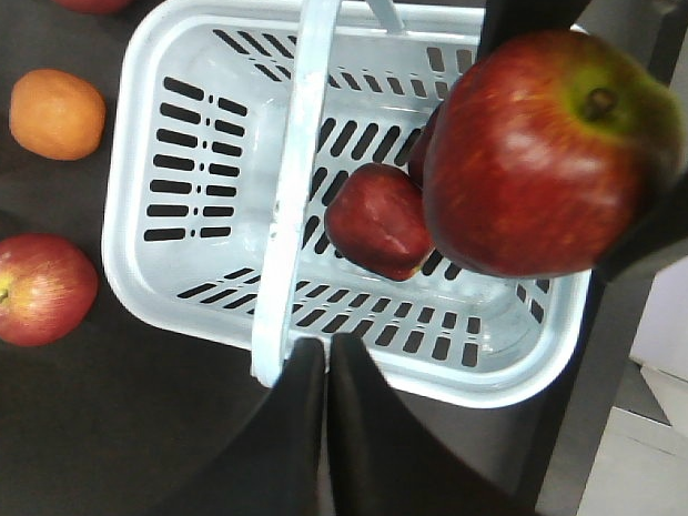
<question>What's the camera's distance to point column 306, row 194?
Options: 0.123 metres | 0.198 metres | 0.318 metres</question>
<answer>0.198 metres</answer>
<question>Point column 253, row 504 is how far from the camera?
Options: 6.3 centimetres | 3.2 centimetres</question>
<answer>6.3 centimetres</answer>
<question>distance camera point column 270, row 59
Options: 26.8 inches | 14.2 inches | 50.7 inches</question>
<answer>14.2 inches</answer>
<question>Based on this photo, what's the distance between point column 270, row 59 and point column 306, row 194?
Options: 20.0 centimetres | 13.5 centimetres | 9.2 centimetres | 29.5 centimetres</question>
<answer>20.0 centimetres</answer>
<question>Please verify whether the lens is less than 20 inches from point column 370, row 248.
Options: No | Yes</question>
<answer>Yes</answer>
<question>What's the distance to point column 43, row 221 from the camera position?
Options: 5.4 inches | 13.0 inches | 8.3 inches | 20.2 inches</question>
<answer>20.2 inches</answer>
